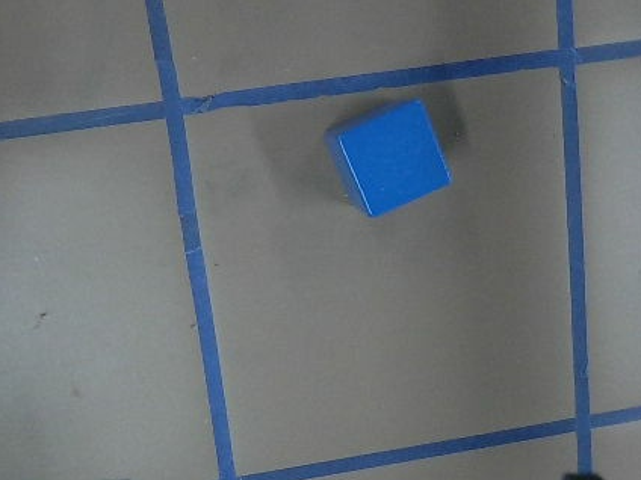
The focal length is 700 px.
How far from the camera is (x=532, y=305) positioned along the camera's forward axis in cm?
45.7

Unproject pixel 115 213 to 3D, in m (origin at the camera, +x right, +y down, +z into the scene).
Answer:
(-0.120, -0.016, 0.407)

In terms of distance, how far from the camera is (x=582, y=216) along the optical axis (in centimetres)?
45.2

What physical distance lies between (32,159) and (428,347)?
0.266 meters

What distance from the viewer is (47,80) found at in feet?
1.276

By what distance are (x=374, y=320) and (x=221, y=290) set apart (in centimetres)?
9.8

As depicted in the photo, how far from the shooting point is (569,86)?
435 mm

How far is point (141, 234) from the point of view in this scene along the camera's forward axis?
0.412 m

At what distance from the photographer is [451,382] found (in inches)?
18.07

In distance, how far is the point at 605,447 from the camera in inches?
19.07

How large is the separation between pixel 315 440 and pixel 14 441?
186mm

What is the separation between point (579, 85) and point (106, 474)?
14.92 inches

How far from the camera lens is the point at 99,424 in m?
0.429

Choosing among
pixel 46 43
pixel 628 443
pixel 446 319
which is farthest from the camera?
pixel 628 443

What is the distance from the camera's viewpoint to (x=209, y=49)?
1.309 feet

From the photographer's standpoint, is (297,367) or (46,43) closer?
(46,43)

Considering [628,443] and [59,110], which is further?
[628,443]

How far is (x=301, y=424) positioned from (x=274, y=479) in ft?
0.133

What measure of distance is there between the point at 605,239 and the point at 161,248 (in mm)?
280

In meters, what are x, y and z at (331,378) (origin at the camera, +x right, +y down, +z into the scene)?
(0.007, 0.088, 0.446)

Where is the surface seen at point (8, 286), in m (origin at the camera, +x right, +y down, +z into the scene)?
(-0.183, 0.027, 0.406)

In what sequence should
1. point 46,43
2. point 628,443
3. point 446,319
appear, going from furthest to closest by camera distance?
point 628,443
point 446,319
point 46,43
